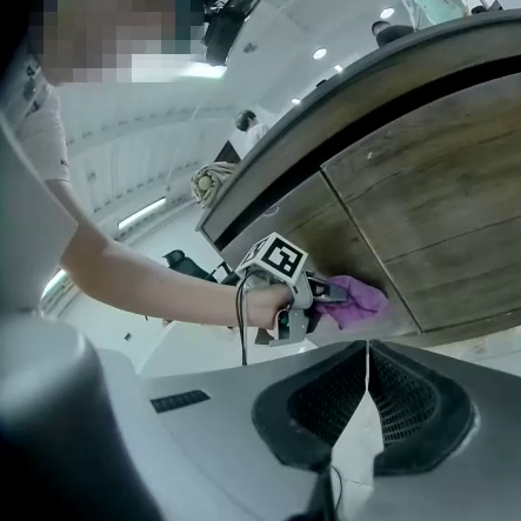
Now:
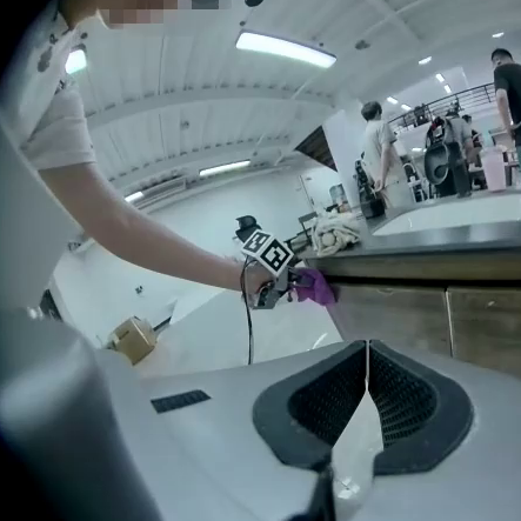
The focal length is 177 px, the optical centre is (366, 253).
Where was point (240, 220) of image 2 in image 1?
[169, 257]
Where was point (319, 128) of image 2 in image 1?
[227, 144]
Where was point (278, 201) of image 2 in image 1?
hidden
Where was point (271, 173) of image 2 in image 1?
[191, 206]
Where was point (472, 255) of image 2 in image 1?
[320, 111]
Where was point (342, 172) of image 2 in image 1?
hidden
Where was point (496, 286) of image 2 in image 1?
[365, 136]
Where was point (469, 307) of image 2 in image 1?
[353, 177]
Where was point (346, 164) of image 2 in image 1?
hidden
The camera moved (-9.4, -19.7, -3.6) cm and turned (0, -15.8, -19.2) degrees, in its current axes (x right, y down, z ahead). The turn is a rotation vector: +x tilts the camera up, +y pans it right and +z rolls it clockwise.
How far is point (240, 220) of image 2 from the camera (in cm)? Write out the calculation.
Match in image 1: (169, 257)
Lens distortion: too large to triangulate
Estimated depth ≈ 193.1 cm
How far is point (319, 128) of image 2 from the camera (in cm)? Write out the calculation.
Match in image 1: (227, 144)
Lens distortion: too large to triangulate
Estimated depth ≈ 348.8 cm
